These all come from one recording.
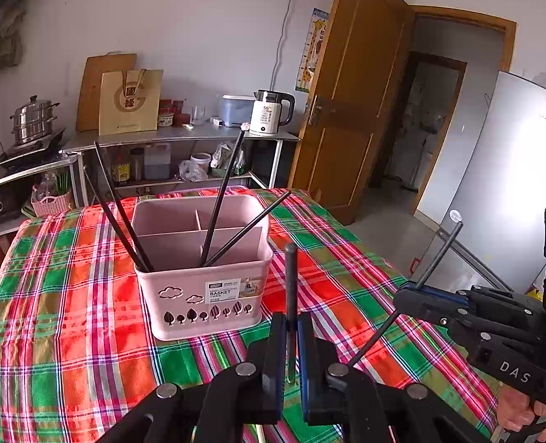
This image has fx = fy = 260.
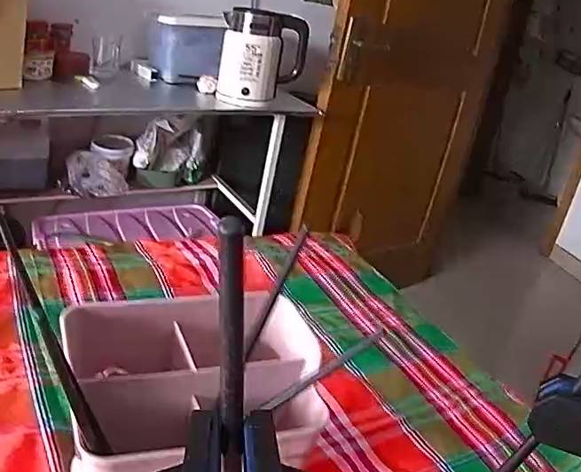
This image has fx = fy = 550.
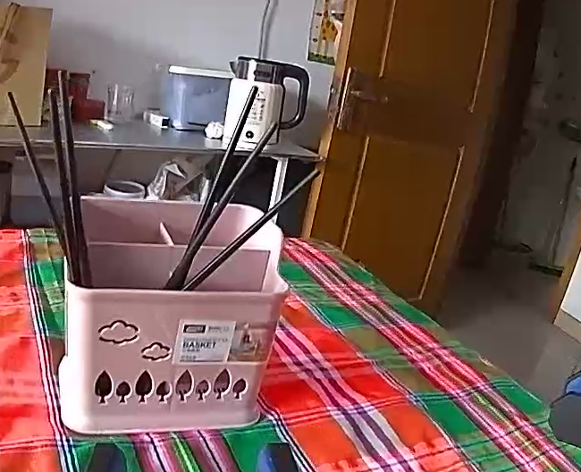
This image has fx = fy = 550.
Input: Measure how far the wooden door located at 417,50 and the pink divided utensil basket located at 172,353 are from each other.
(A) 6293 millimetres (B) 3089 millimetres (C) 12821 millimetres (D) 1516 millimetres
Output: D
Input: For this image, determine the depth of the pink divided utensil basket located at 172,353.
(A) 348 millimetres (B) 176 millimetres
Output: A
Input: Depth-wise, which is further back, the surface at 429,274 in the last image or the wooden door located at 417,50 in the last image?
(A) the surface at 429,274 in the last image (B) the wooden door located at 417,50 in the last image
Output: A
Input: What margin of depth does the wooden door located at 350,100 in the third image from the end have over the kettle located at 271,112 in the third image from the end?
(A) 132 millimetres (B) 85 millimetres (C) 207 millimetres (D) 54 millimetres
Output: C
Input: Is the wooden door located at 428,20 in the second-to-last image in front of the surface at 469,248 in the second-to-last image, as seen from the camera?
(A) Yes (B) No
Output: A
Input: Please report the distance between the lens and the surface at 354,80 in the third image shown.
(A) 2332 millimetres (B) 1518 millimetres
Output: B
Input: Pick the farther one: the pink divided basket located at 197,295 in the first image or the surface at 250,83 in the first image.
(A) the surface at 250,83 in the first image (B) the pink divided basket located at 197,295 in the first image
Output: A
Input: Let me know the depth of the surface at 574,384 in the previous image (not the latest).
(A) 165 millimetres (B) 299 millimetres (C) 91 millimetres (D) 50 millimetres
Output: A
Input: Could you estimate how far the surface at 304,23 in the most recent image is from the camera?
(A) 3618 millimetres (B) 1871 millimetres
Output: B
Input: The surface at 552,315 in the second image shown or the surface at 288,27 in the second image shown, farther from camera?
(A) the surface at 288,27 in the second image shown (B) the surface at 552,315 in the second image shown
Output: B
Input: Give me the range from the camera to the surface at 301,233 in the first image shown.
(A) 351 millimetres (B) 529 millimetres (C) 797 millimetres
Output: B
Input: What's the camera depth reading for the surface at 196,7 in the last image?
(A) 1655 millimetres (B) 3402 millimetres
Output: A
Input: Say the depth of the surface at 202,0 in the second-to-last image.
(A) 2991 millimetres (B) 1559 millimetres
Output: B
